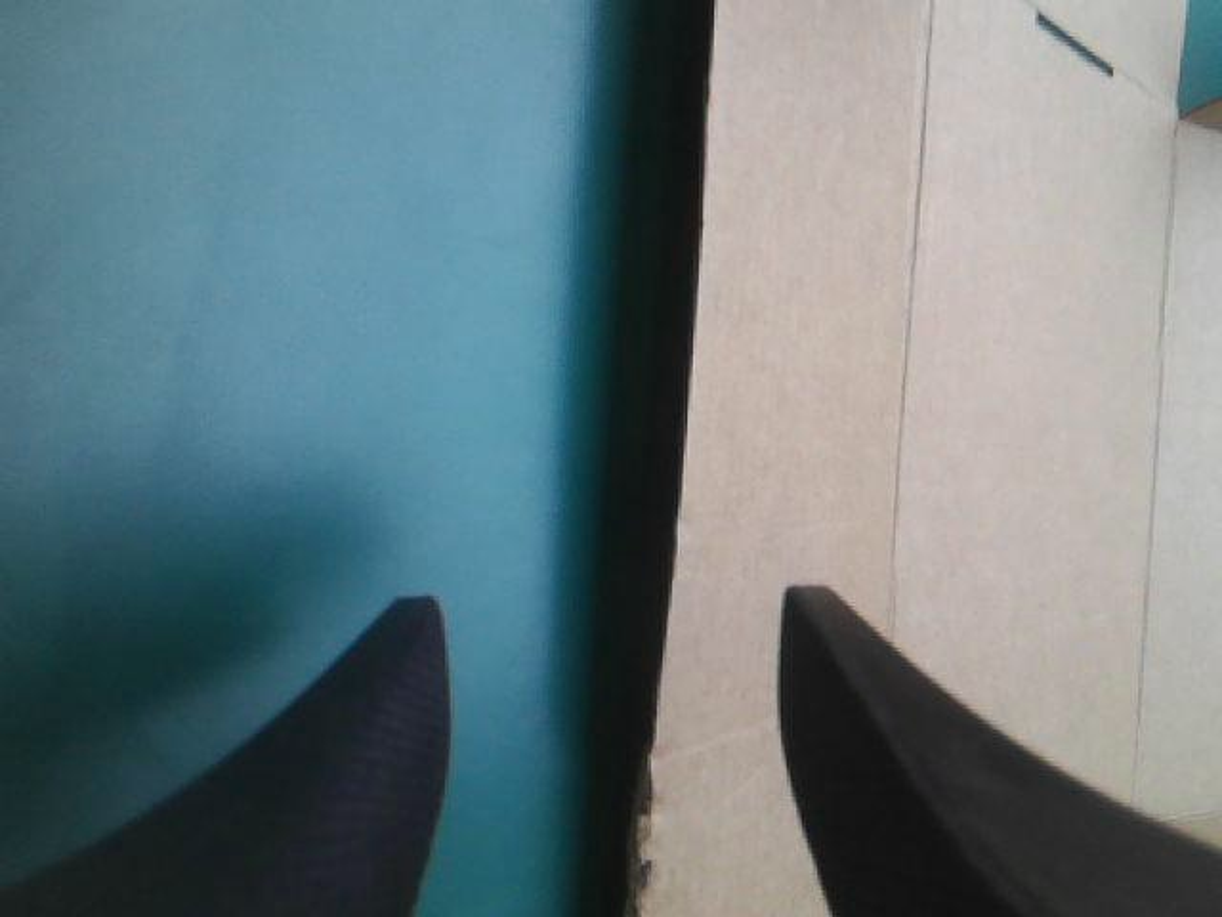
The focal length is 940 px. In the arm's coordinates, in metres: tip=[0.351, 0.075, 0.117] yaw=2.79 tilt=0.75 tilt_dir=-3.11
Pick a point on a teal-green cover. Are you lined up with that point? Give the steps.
Teal-green cover: pixel (308, 228)
Going straight down, the gripper lands at: (429, 588)
Error right in the picture ≈ -0.016 m
Error up in the picture ≈ 0.058 m
Picture right, in the arm's axes = (cos(yaw), sin(yaw)) = (cos(2.79), sin(2.79)) = (-0.939, 0.344)
Picture up, in the arm's axes = (-sin(yaw), cos(yaw)) = (-0.344, -0.939)
Move = error right * picture right + error up * picture up = -0.016 * (-0.939, 0.344) + 0.058 * (-0.344, -0.939) = (-0.005, -0.060) m
Target = tip + move = (0.351, 0.075) + (-0.005, -0.060) = (0.346, 0.015) m
Distance to move = sqrt((-0.005)^2 + (-0.060)^2) = 0.060 m
Lined up (within 0.02 m)? 0.060 >= 0.02, so no
